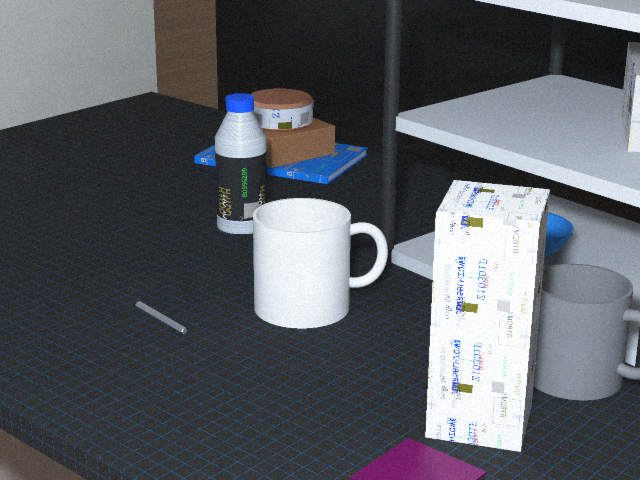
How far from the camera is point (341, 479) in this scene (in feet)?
2.810

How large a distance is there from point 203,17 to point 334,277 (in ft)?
17.355

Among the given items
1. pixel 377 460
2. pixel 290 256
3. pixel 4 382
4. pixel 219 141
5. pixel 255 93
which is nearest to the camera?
pixel 377 460

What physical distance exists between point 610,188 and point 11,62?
3.083 feet

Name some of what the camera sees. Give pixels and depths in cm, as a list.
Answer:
- bottle [240, 166]: 126.3 cm

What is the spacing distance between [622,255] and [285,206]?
0.352 meters

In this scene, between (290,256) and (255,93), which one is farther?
(255,93)

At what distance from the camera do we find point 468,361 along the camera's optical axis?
0.876 m

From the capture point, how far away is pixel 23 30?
163.0cm

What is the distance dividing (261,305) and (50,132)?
2.158 ft

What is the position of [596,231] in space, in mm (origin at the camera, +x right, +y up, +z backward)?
(294, 9, -1270)

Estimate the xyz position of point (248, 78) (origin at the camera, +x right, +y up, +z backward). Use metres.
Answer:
(-0.115, 0.259, -1.915)

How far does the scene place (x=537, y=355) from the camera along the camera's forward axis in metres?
0.973

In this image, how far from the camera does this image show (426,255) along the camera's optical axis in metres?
1.205

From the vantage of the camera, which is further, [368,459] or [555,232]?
[555,232]

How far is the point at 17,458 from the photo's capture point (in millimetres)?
1819

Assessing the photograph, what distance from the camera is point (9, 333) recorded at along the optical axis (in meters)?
1.068

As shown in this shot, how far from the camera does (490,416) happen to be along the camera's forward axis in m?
0.887
